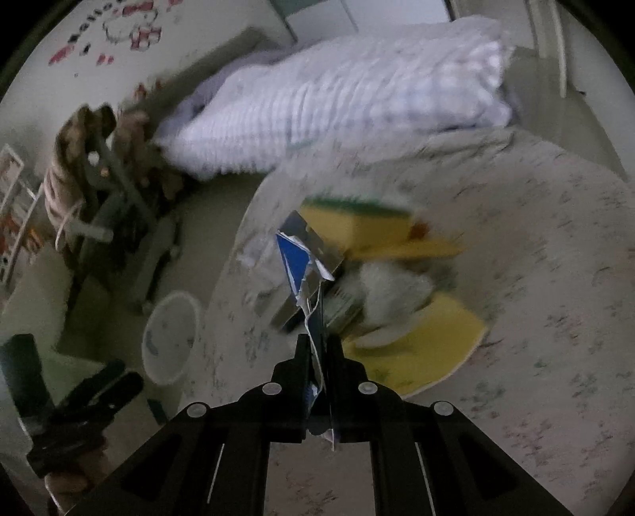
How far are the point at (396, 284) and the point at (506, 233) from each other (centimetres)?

approx. 17.0 centimetres

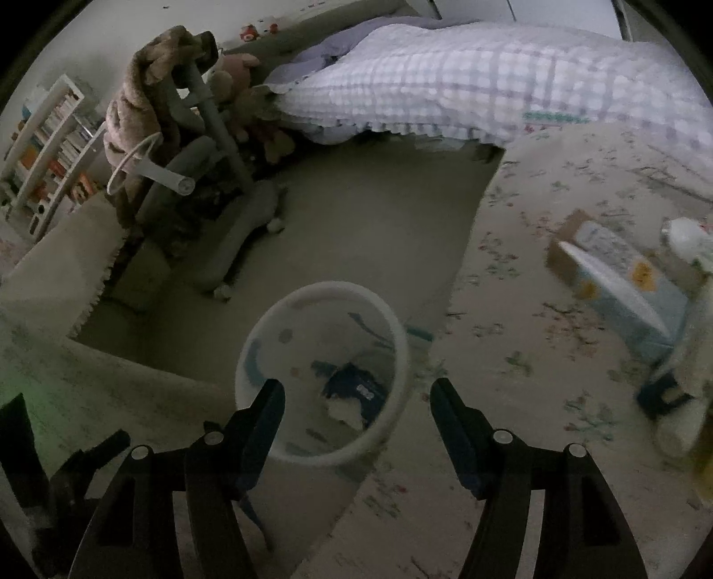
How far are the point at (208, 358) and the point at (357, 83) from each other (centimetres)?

approx. 93.3 centimetres

